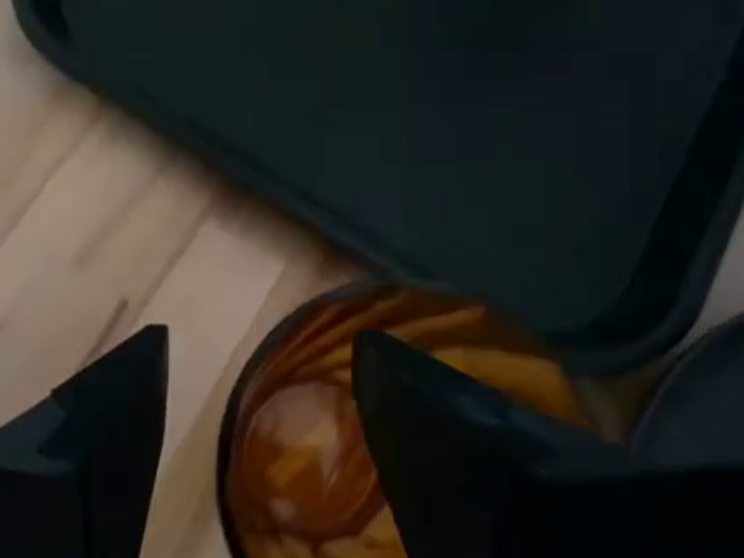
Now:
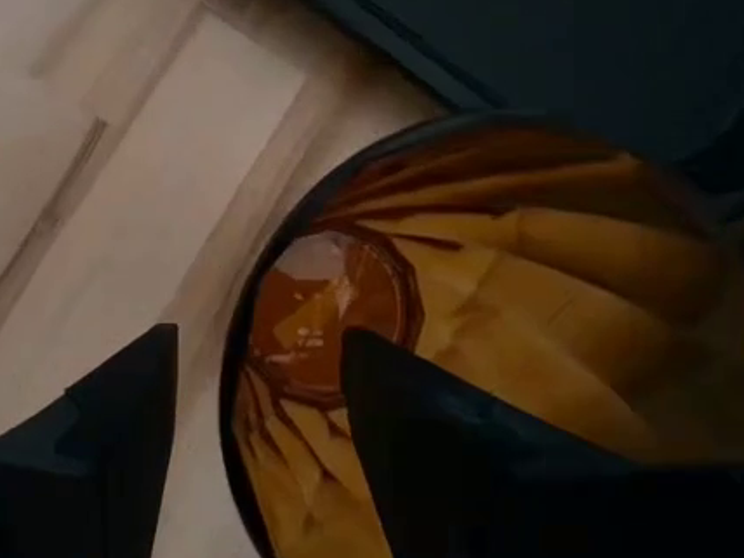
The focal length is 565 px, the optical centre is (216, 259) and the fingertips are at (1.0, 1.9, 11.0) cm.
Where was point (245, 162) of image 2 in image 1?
[239, 330]
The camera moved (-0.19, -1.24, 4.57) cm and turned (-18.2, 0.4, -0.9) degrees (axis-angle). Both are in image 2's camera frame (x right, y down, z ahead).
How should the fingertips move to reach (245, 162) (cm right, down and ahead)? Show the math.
In image 1: (239, 330)
Lens distortion: small, but the parallax is too slight for a reliable depth
Depth by eye ≈ 19.0 cm
Right of the camera = (x - centre x) × depth / focal length = (245 - 216) × 19.0 / 565 = 1.0 cm
Down from the camera = (y - centre y) × depth / focal length = (162 - 259) × 19.0 / 565 = -3.3 cm
Offset = (right, down, depth) - fingertips = (1.0, -3.3, 19.0) - (1.0, 1.9, 11.0) = (0.0, -5.2, 8.0) cm
Would the fingertips close on that exact spot? no
